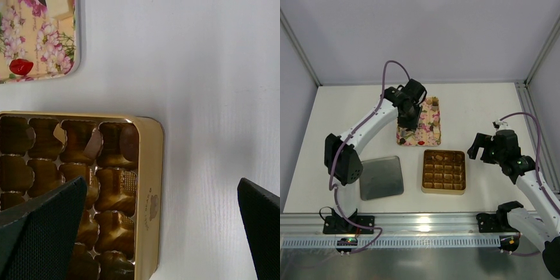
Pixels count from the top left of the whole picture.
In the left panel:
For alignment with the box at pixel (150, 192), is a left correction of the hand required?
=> Yep
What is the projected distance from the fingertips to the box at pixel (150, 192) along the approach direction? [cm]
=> About 4.3 cm
